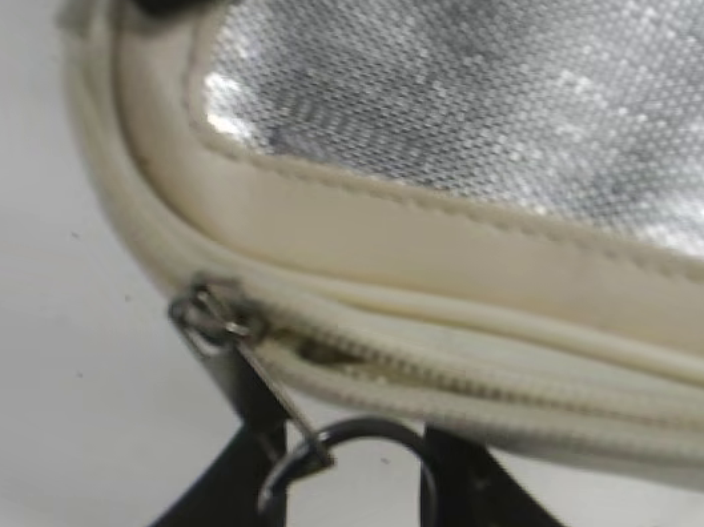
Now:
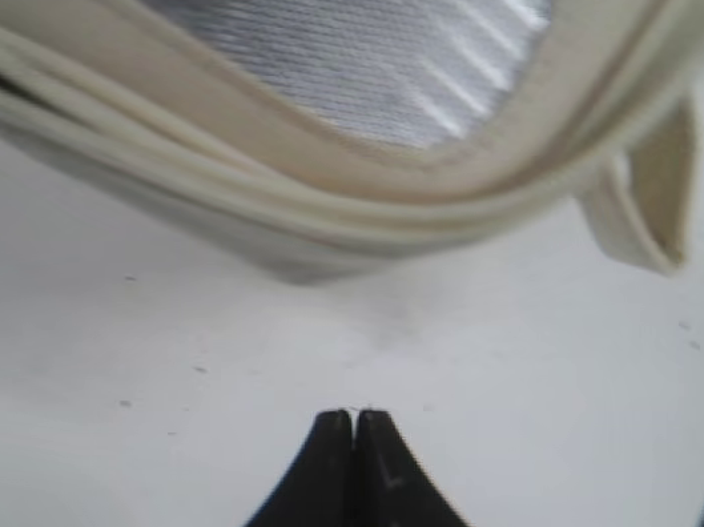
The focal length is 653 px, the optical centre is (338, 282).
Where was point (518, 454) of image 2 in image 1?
out of view
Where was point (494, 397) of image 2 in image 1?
out of view
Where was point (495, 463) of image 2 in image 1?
out of view
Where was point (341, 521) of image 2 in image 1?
on the gripper
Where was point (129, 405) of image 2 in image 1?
out of view
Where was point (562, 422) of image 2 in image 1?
out of view
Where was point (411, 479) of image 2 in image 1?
on the gripper
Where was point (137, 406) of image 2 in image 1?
out of view
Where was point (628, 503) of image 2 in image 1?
out of view
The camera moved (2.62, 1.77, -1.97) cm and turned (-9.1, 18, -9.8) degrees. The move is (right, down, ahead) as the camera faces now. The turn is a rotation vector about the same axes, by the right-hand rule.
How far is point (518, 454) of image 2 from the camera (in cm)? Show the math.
Match in image 1: out of view, so can't triangulate
Depth by eye ≈ 26.0 cm
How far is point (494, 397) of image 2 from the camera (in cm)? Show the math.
Match in image 1: out of view, so can't triangulate
Depth by eye ≈ 25.8 cm
